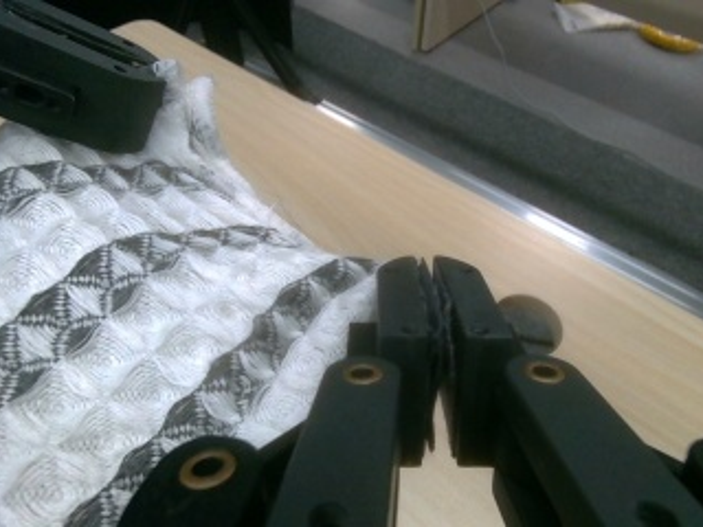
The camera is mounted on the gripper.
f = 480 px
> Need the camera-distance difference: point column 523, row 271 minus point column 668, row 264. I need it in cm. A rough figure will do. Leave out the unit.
-82
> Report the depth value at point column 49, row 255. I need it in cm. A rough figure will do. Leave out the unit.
12
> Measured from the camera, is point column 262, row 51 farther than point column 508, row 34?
No
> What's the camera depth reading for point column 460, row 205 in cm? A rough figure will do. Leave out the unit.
39
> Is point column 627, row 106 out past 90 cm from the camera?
Yes
